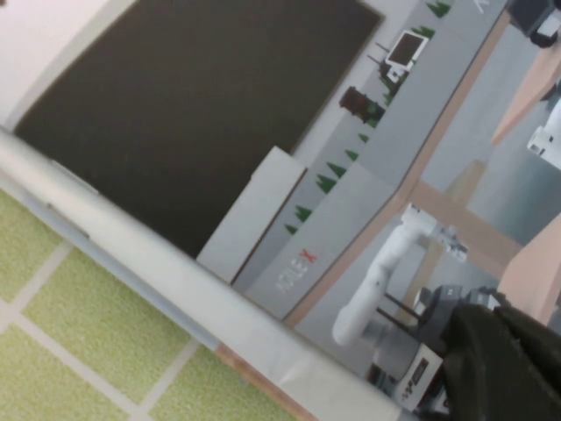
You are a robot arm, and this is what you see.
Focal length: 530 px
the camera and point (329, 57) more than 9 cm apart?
Yes.
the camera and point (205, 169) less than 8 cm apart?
No.
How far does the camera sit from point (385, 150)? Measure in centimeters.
Around 15.1 cm.
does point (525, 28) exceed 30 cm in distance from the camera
No.
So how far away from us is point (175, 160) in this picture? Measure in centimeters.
Around 15.2 cm.
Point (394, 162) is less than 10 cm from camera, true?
No.
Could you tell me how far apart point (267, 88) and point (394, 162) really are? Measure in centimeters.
Around 4.2 cm.
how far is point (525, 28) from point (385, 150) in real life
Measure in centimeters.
Around 5.8 cm.
